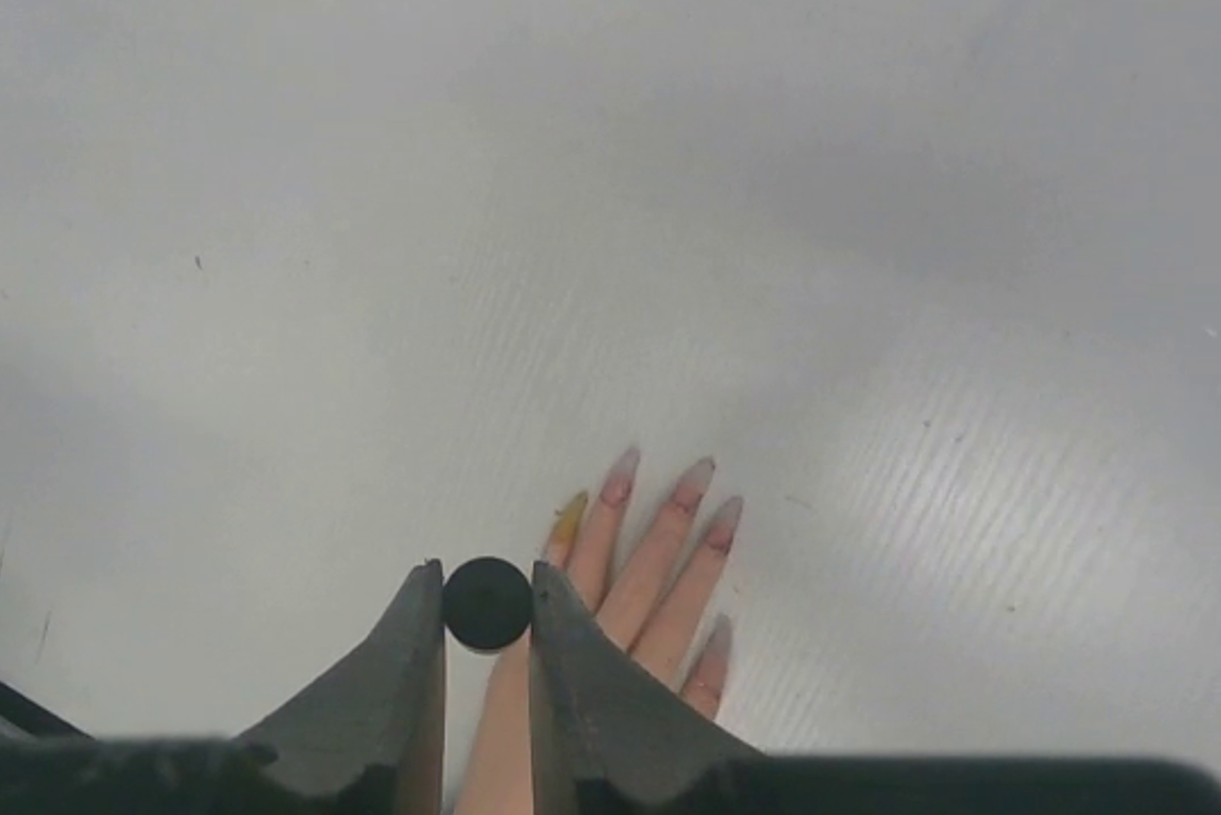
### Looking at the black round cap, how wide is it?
That'd be about 0.5 inches.

